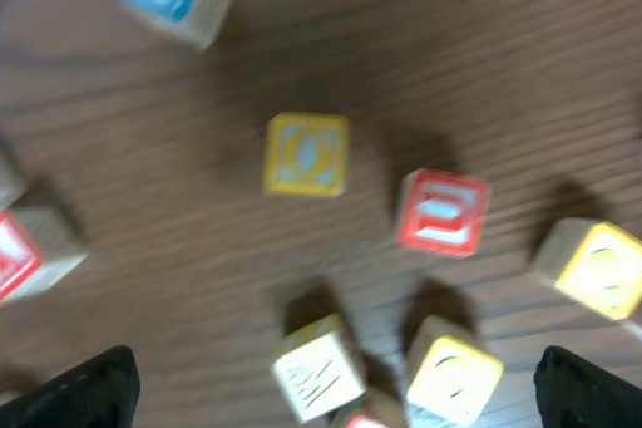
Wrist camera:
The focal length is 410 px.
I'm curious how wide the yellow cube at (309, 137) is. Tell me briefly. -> Looks like 3.3 cm.
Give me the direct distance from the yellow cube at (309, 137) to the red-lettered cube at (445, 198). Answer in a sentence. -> My estimate is 6.0 cm.
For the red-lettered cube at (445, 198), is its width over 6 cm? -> no
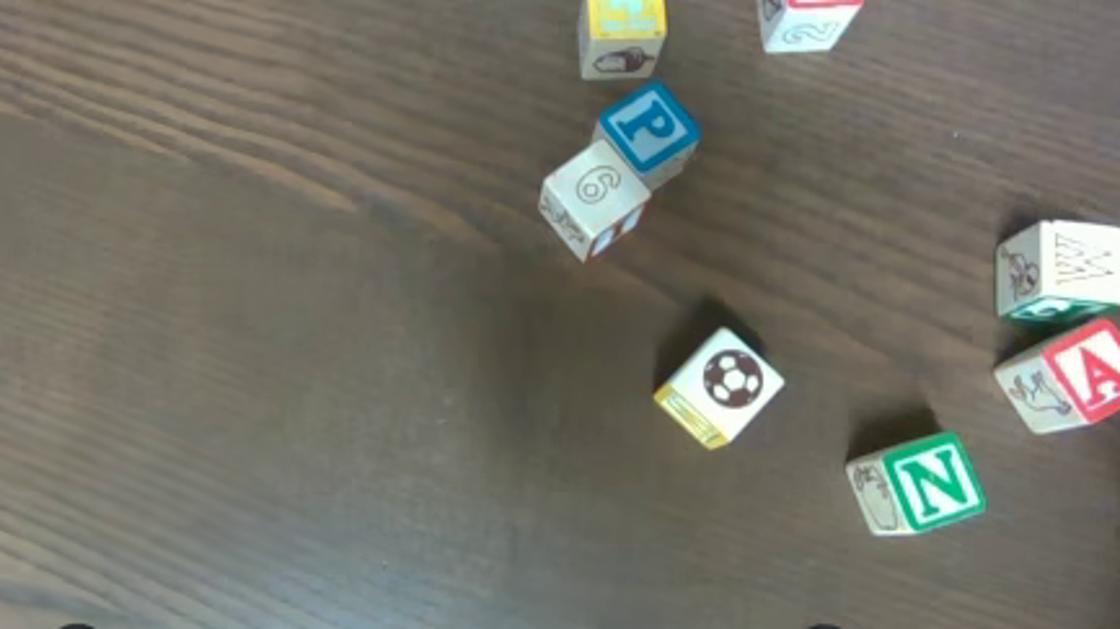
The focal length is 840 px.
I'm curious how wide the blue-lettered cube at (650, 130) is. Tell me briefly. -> Looks like 3.4 cm.
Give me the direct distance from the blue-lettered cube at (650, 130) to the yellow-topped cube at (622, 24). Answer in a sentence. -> My estimate is 4.7 cm.
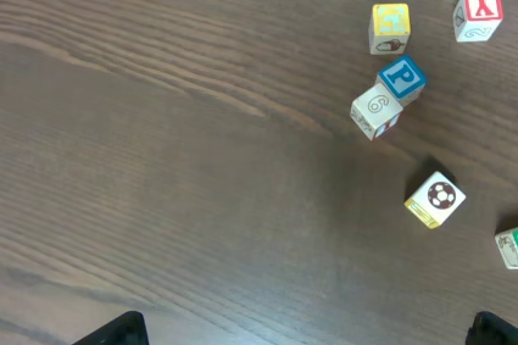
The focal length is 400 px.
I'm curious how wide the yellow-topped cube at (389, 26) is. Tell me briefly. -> Looks like 3.4 cm.
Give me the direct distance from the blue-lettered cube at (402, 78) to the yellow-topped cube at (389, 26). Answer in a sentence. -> My estimate is 5.0 cm.
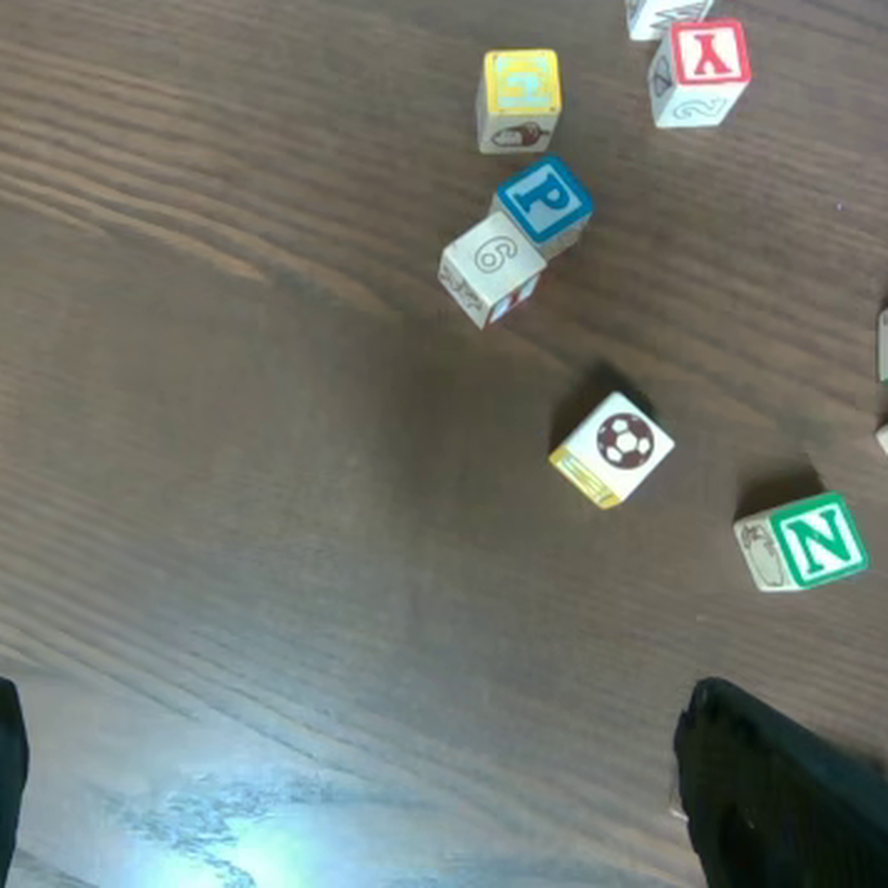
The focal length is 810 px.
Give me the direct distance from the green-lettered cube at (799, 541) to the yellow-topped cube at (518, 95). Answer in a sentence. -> My estimate is 20.7 cm.
